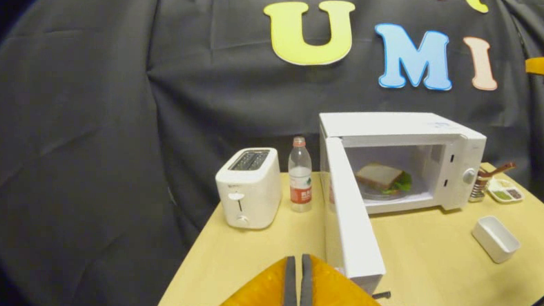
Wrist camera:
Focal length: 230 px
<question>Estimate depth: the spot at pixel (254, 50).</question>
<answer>About 738 millimeters</answer>
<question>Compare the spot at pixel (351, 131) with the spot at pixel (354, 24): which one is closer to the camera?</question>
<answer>The spot at pixel (351, 131)</answer>
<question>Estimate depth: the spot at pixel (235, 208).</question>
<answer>About 539 millimeters</answer>
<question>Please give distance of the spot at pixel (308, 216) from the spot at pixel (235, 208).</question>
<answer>About 210 millimeters</answer>
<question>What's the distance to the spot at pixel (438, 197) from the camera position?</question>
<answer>About 512 millimeters</answer>
